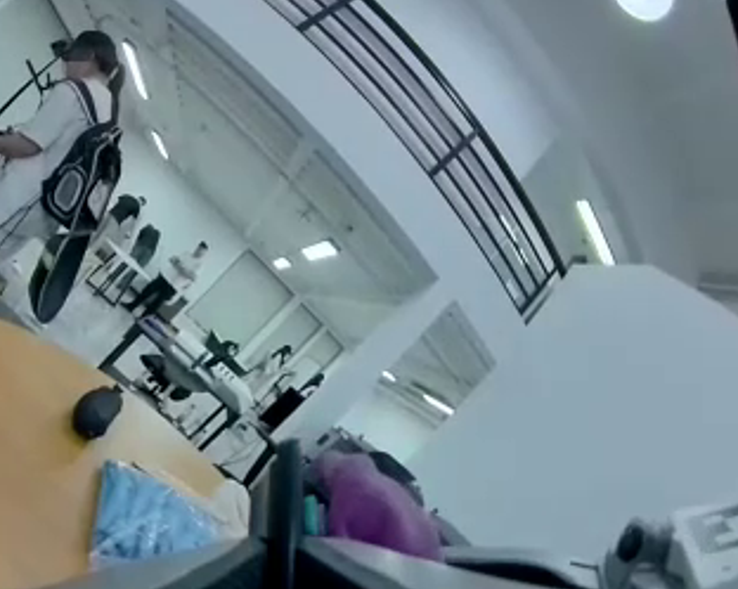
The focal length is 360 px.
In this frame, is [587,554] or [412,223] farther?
[412,223]

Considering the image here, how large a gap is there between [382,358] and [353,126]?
1.687m

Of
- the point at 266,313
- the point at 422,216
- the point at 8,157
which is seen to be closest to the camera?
the point at 8,157

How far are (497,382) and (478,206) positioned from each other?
4.956 feet

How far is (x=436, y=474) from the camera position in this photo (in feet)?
8.243

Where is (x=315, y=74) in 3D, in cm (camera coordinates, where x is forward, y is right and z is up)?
(241.3, -31.0, 157.6)

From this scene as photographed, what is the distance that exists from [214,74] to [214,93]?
0.991 ft

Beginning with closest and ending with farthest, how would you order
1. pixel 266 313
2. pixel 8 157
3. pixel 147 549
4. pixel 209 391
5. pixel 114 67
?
pixel 147 549, pixel 8 157, pixel 114 67, pixel 209 391, pixel 266 313

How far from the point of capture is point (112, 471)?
40.5 cm

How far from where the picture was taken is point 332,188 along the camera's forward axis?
11.229 feet

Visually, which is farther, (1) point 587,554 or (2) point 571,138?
(2) point 571,138

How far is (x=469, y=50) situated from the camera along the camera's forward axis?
10.662ft

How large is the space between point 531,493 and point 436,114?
9.602ft

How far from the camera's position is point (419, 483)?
2.521 metres

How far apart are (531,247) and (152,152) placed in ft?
16.866

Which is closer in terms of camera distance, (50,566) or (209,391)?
(50,566)

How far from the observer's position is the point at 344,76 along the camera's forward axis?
250.9cm

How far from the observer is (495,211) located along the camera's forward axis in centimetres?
328.0

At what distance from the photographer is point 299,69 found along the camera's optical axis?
236.3cm

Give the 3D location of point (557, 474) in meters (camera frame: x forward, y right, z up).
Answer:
(1.984, 1.202, -1.036)

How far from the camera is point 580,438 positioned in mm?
2081

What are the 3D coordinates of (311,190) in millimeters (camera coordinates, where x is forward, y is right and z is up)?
(3704, -571, 1095)

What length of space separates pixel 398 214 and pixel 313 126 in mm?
854
